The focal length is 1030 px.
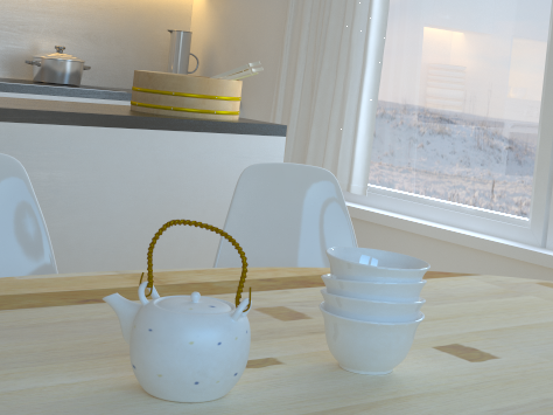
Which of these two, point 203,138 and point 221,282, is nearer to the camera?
point 221,282

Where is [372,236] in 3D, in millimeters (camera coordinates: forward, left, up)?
(4794, -445, -135)

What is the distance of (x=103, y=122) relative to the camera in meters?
3.21

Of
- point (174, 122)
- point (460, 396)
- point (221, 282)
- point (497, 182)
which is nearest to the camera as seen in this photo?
point (460, 396)

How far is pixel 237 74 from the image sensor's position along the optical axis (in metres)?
3.56

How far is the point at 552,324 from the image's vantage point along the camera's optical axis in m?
1.87

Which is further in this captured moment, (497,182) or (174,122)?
(497,182)

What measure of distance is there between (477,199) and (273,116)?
4.36 feet

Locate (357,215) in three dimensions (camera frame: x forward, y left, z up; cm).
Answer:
(481, -38, -4)

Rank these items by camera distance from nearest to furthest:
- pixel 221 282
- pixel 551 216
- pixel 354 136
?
pixel 221 282
pixel 551 216
pixel 354 136

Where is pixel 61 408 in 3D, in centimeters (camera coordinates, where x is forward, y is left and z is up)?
(124, 24, -23)

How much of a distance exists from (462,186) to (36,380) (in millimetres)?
3325

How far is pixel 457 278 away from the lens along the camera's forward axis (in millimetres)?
2243

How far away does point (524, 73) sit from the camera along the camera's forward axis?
4173 mm

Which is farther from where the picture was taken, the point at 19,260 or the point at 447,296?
the point at 19,260

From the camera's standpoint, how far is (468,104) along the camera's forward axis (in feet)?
14.5

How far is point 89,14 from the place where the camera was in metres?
5.70

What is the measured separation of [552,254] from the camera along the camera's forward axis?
3921 millimetres

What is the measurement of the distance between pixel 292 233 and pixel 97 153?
82 cm

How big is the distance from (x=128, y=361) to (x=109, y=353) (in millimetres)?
44

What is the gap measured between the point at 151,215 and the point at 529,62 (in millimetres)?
1746

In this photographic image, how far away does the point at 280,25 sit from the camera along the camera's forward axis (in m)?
5.37

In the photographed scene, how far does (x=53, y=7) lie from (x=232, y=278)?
389cm
